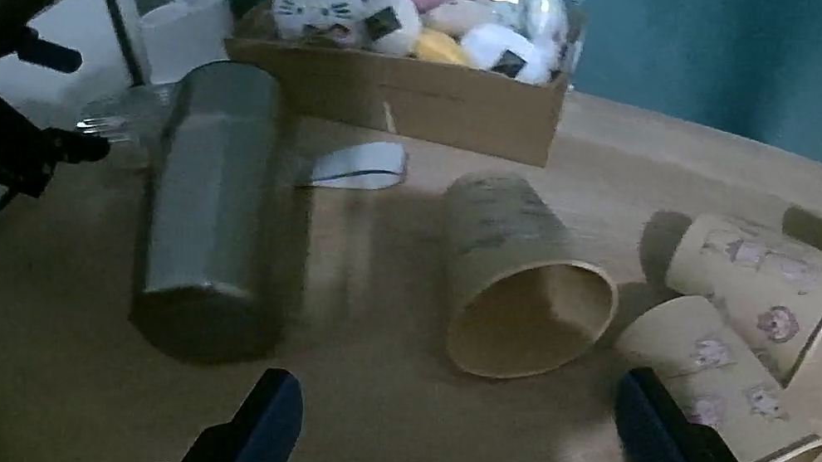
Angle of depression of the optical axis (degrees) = 45 deg
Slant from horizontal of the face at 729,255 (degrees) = 22 deg
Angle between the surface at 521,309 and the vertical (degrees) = 76 deg
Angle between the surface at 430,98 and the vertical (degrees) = 5 deg
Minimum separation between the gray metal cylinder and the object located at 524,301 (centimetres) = 7.0 cm
